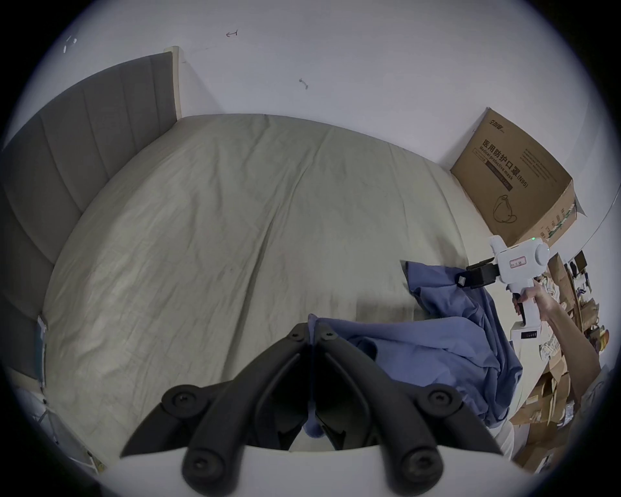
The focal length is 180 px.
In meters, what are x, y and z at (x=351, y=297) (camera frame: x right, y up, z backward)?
(0.061, -0.072, -0.265)

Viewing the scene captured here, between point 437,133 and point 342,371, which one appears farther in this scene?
point 437,133

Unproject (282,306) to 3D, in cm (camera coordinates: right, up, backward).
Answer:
(-3.8, -7.7, -23.8)

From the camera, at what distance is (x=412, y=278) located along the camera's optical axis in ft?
0.99

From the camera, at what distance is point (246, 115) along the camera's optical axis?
621 mm

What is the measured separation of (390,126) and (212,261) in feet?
3.00

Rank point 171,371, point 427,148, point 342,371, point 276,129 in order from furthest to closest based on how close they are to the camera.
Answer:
point 427,148 → point 276,129 → point 171,371 → point 342,371

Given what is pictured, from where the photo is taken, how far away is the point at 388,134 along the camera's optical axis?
2.387ft

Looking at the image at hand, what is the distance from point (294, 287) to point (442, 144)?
3.511 ft

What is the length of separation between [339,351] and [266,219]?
276 millimetres

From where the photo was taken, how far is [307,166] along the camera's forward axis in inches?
17.20

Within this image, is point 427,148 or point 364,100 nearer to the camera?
point 364,100

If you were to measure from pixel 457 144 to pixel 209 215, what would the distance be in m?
1.20

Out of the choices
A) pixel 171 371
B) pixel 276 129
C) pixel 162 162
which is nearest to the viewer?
pixel 171 371

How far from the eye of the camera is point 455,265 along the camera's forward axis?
1.174 feet

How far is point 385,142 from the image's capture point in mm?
730

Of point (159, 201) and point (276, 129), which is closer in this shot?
point (159, 201)

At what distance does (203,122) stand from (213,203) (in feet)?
1.80

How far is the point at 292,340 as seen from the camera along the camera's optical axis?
83mm

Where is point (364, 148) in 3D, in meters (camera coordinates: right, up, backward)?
(0.204, 0.380, -0.607)

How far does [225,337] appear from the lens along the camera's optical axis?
19.8 centimetres

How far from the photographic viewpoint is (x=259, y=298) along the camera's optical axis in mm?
237

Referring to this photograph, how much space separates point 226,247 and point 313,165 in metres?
0.31
